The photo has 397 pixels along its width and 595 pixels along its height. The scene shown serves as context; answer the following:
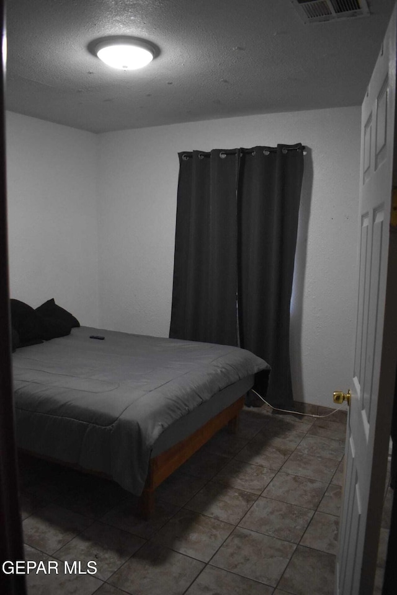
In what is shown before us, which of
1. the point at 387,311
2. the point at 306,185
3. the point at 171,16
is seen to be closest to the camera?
the point at 387,311

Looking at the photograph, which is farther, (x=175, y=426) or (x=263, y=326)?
(x=263, y=326)

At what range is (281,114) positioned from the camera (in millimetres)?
3973

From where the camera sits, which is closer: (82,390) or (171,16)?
(171,16)

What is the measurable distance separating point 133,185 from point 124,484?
10.8ft

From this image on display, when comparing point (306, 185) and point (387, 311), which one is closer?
point (387, 311)

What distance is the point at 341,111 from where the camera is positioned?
147 inches

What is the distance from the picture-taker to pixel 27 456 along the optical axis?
10.4 ft

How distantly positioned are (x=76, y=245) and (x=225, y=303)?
176cm

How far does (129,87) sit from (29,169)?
4.90 feet

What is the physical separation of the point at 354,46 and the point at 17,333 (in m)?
3.05

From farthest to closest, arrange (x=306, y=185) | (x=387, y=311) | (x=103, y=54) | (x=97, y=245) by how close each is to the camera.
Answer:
(x=97, y=245)
(x=306, y=185)
(x=103, y=54)
(x=387, y=311)

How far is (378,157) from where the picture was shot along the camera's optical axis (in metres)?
1.31

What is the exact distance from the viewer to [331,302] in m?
3.94

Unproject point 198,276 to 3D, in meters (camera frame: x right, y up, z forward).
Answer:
(0.00, 0.20, 4.40)

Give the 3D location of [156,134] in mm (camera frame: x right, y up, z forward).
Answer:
(-429, 1649, 4590)

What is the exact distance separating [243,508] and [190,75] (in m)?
2.74

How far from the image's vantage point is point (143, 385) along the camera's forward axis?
2.72m

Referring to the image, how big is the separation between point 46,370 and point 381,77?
255 cm

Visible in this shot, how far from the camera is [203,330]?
441 cm

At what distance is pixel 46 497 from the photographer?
8.89 feet

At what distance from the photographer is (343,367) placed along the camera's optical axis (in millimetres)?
3930

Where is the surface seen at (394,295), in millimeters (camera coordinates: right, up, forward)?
(454, 4, 1052)
